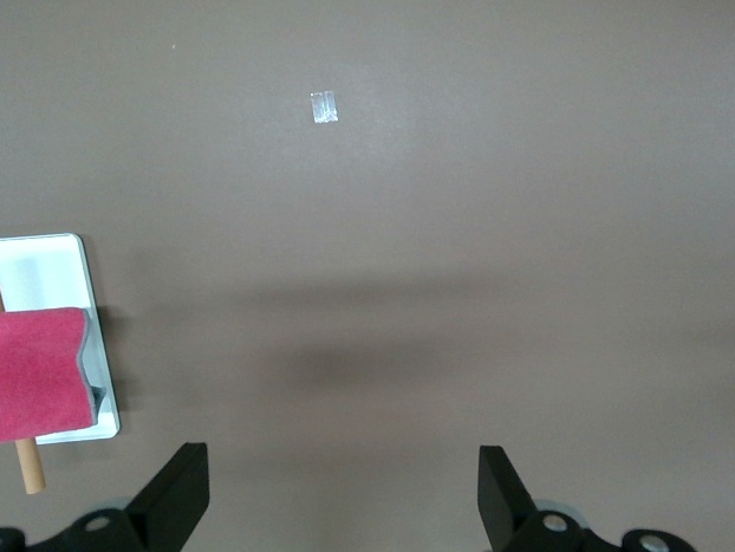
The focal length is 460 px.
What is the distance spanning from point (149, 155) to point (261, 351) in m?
0.244

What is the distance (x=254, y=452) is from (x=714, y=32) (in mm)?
691

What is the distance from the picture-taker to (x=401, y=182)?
0.497 metres

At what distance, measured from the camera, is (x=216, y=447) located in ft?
1.807

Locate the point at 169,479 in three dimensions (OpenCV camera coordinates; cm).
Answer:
(-5.4, 5.6, 12.5)

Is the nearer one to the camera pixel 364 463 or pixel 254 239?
pixel 254 239

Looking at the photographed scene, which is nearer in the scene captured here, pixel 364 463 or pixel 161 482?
pixel 161 482

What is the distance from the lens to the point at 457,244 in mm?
511

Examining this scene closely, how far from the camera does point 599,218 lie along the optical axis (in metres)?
0.509

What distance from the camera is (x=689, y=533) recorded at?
1.925 feet

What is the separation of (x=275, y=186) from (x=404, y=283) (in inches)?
6.95

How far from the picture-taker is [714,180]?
1.652 feet

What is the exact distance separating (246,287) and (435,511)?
1.199 ft

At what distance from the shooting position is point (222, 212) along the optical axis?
499 mm

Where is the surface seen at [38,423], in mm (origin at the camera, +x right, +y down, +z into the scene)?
(-309, 139, 430)

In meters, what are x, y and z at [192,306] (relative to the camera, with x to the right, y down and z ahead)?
(-0.198, 0.035, 0.518)

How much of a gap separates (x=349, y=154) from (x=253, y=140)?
0.102 metres

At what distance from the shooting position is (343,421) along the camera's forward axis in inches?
21.56

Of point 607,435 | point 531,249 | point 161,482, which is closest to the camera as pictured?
point 161,482

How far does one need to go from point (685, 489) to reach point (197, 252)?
26.45 inches

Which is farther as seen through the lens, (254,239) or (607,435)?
(607,435)

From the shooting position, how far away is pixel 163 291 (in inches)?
20.22

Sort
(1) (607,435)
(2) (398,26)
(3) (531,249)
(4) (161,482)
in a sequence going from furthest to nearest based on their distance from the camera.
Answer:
(1) (607,435) → (3) (531,249) → (2) (398,26) → (4) (161,482)
